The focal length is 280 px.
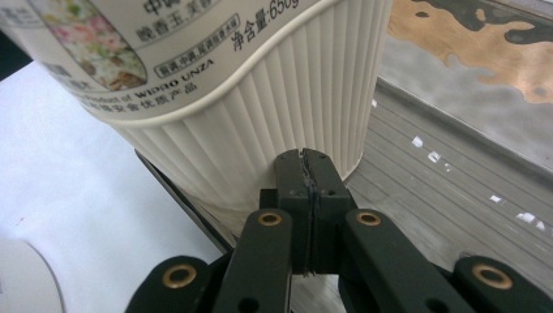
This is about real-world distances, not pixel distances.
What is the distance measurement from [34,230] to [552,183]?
1.026 feet

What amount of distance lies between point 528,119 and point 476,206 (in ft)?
0.171

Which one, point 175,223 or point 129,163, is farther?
point 129,163

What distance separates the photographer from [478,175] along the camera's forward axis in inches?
6.41

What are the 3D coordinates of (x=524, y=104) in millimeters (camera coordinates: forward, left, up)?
(142, -127, 26)

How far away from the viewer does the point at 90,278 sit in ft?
0.537

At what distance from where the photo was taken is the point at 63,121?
226mm

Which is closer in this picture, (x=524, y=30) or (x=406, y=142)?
(x=524, y=30)

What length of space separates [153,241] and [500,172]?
0.681ft

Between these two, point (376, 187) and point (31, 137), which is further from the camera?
point (31, 137)

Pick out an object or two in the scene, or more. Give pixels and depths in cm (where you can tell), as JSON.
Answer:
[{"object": "metal tray", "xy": [450, 189], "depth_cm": 16.1}, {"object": "cream ribbed pump bottle", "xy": [261, 111]}]

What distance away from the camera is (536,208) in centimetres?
15.1

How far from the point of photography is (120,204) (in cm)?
18.4

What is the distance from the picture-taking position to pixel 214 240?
0.165 m

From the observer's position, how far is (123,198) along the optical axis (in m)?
0.186

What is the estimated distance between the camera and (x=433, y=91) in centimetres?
17.9

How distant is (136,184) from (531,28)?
226 mm

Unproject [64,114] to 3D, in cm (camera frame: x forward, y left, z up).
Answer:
(23.0, 17.3, 3.5)
